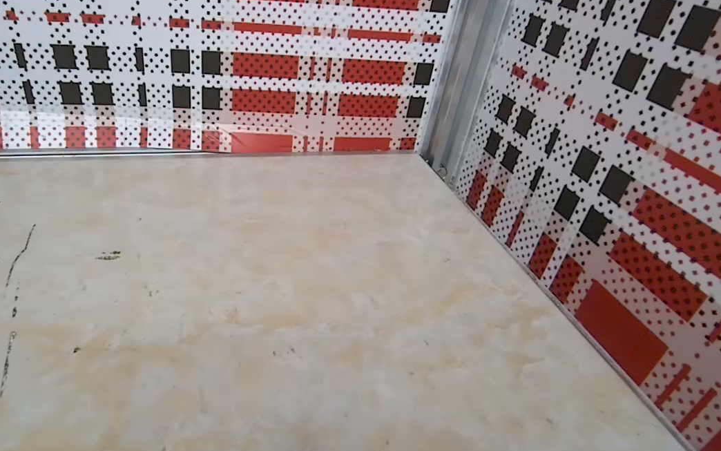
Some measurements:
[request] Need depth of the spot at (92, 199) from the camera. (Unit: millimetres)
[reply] 341
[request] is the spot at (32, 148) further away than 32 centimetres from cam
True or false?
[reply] True.
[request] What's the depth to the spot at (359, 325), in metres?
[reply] 0.293
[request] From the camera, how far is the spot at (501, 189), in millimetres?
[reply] 501
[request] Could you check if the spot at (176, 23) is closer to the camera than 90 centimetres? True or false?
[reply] True.
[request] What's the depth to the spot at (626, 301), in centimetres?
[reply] 38.1
